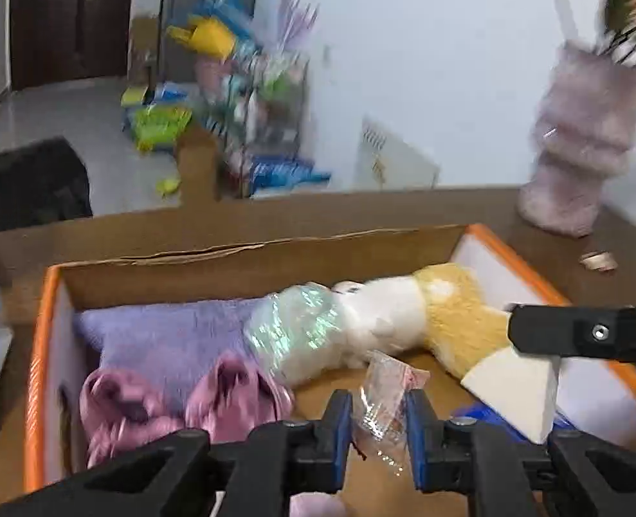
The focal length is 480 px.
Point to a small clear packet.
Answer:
(382,408)

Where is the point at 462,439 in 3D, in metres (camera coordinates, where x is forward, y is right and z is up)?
(0.097, 0.031, -0.040)

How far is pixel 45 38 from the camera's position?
347.0 cm

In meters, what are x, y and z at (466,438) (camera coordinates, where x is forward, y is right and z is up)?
(0.096, 0.032, -0.039)

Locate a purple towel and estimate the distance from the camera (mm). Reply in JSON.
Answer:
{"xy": [170, 337], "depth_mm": 280}

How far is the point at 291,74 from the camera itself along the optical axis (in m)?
1.844

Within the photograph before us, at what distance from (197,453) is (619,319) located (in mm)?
116

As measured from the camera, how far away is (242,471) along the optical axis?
0.081m

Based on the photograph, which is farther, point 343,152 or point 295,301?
point 343,152

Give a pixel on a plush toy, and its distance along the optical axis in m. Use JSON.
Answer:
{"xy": [415, 314], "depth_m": 0.321}

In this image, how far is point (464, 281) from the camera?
1.094ft

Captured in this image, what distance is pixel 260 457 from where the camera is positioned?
3.38 inches

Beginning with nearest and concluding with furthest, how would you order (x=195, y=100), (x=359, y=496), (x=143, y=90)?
(x=359, y=496) < (x=195, y=100) < (x=143, y=90)

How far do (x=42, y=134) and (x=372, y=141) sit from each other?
244.3cm

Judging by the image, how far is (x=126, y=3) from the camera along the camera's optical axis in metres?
3.611

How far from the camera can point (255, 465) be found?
83 mm

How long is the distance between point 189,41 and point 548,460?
2678mm

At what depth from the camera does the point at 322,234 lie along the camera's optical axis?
0.485m

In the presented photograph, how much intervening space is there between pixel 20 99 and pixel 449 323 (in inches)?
173.54

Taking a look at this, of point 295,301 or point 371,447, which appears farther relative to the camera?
point 295,301

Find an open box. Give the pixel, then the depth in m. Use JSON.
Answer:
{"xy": [51, 317], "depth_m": 0.244}
